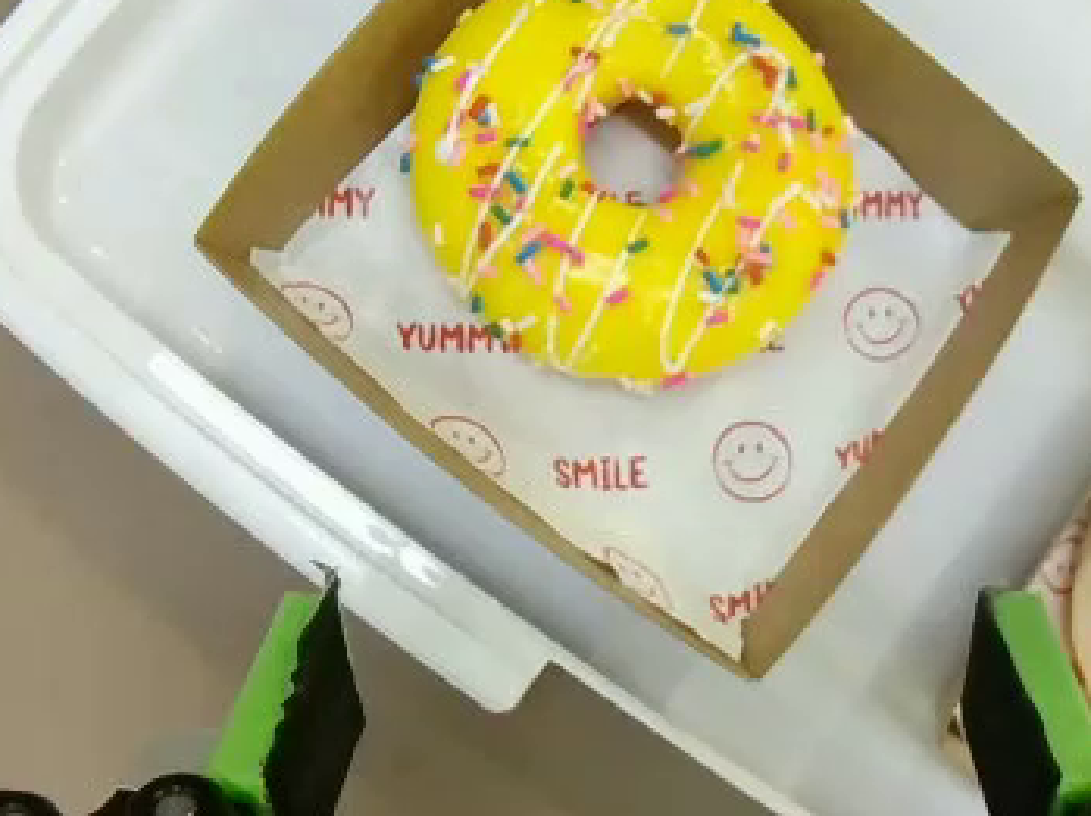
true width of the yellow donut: 8.8 centimeters
